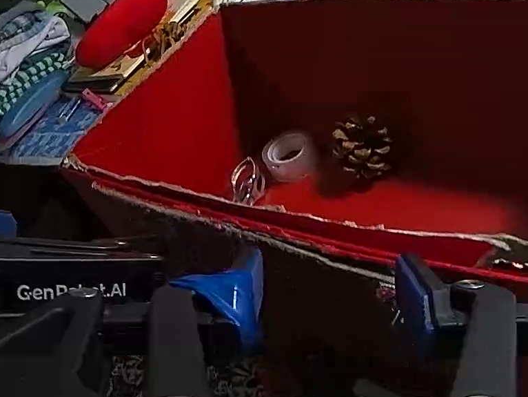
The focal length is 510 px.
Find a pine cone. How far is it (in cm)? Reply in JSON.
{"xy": [360, 145], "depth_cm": 35.1}
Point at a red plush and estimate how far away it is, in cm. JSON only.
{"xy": [137, 7], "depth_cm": 64.5}
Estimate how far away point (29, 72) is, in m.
0.708
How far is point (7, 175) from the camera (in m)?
1.048
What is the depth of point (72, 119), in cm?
63.6
